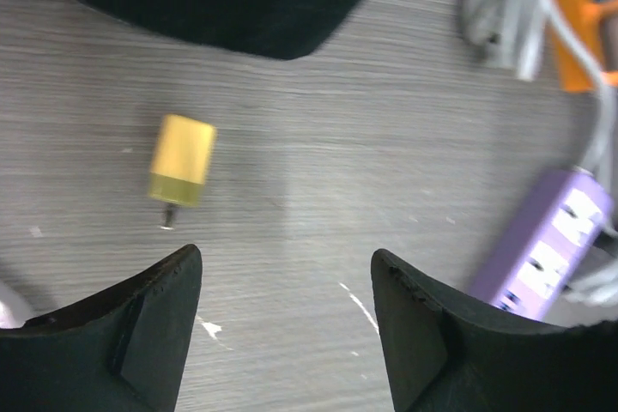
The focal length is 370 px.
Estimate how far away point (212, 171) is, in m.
0.234
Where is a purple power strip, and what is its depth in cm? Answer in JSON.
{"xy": [552, 232], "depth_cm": 28.2}
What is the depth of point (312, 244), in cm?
26.1
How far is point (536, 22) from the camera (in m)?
0.249
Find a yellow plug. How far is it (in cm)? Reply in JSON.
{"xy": [180, 162], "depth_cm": 18.9}
